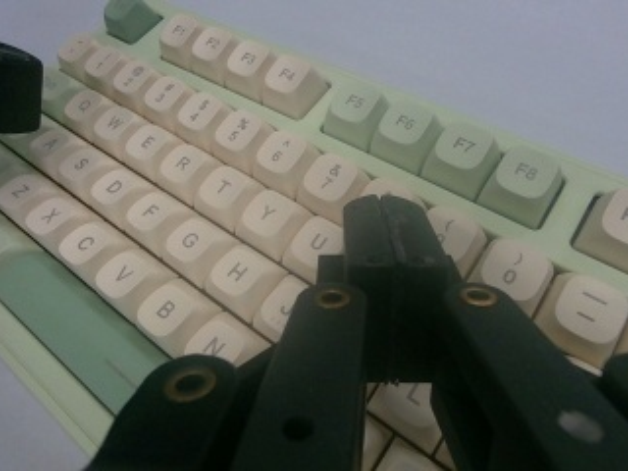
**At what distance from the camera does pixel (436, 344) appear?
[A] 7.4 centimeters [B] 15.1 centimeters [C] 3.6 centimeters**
A

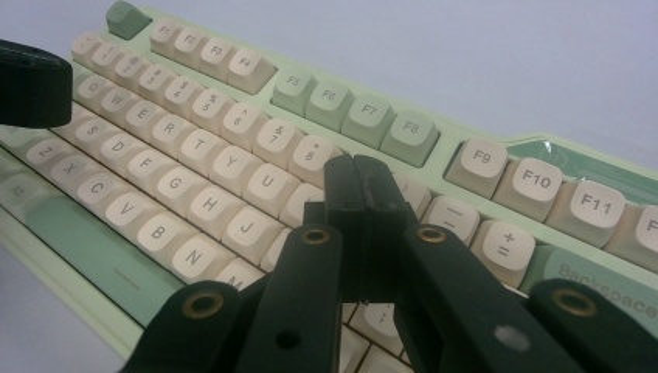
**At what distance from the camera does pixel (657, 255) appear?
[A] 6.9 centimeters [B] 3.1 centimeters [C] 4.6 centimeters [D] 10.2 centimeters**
D

